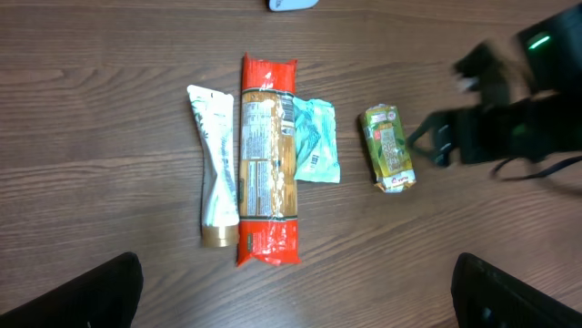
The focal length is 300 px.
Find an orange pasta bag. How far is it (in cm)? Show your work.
Position in the image: (267, 185)
Edge pixels: (269, 62), (269, 262)
Span in pixels = 262 − 62 = 200 px
True span ≈ 28.5 cm
Depth = focal length × true span / span in pixels = 300 × 28.5 / 200 = 42.8 cm
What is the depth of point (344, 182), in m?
0.483
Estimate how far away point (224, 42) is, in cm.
45.2
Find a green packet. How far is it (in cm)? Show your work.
Position in the image: (380, 117)
Edge pixels: (376, 106), (398, 191)
Span in pixels = √((398 − 376)² + (191 − 106)²) = 88 px
True span ≈ 13.9 cm
Depth = focal length × true span / span in pixels = 300 × 13.9 / 88 = 47.4 cm
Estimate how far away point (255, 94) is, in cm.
42.0
